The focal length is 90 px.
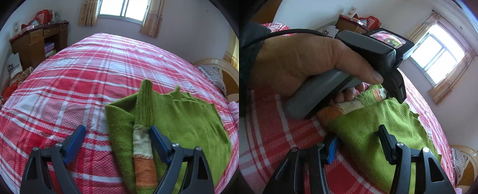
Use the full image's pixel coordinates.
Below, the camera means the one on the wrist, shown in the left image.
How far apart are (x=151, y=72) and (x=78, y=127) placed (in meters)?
0.262

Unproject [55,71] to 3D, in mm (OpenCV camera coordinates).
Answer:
(-147, -71, 175)

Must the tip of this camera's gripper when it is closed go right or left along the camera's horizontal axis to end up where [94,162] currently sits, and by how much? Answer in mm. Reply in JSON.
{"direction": "left", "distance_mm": 24}

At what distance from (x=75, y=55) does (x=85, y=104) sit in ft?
0.706

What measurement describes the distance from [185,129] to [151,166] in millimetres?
110

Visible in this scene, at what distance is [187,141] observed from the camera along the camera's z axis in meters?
0.115

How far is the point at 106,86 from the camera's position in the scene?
0.555ft

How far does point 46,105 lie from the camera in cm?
10.9

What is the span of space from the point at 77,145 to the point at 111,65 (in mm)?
213

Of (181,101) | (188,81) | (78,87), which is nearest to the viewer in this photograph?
(78,87)

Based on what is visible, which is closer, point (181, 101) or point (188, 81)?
point (181, 101)

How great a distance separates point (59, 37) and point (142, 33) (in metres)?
1.585

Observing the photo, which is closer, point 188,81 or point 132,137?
point 132,137

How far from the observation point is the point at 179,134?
12.3 centimetres

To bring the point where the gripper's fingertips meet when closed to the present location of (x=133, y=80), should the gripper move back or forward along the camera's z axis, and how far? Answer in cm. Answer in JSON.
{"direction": "forward", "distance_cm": 7.7}

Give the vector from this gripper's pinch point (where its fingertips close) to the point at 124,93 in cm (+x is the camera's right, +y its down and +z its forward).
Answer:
(1.5, -4.9, 3.5)

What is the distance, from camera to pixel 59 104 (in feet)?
0.389

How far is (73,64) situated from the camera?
0.206 metres

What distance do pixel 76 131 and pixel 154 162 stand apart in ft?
0.315

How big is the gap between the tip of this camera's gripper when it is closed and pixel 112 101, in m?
0.038

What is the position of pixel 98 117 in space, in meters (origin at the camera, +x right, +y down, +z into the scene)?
(-0.024, 0.021, 0.123)

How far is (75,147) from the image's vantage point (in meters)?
0.076

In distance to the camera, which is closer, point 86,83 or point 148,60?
point 86,83

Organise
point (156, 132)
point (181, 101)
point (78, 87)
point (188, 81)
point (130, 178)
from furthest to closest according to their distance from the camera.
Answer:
point (188, 81) → point (181, 101) → point (78, 87) → point (156, 132) → point (130, 178)

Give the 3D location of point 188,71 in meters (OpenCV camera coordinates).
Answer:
(0.570, -0.244, 0.525)

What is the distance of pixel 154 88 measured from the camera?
0.675ft

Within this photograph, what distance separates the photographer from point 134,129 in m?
0.103
